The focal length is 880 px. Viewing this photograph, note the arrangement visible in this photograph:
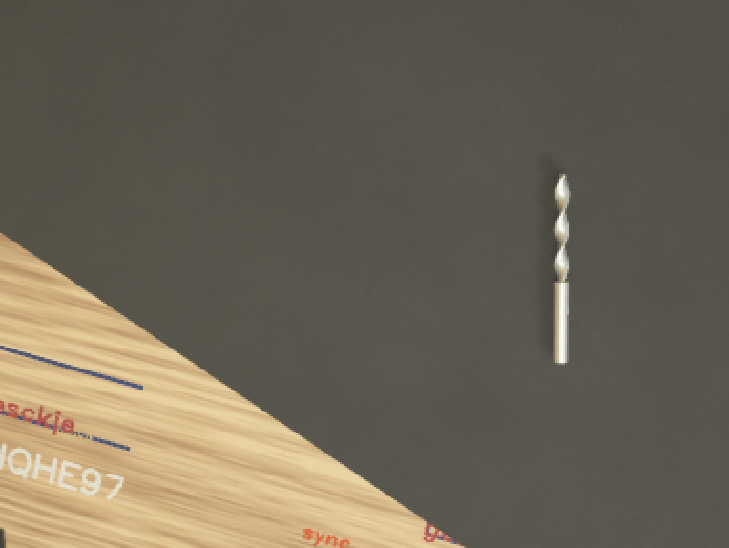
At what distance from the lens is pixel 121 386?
405 mm

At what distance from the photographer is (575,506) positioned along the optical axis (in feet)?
1.321

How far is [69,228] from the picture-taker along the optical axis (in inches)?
15.34

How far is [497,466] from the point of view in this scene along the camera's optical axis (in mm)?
401

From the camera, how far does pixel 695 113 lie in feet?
1.190

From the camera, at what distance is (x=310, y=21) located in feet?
1.196

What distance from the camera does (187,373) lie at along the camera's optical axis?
1.317 feet

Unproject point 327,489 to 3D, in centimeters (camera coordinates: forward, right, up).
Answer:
(41.0, -1.8, -10.1)

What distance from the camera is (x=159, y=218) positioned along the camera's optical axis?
0.386m

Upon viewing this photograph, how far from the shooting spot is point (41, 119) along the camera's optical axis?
38.0cm

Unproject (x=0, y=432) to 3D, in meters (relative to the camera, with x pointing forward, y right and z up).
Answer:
(0.414, -0.174, -0.076)
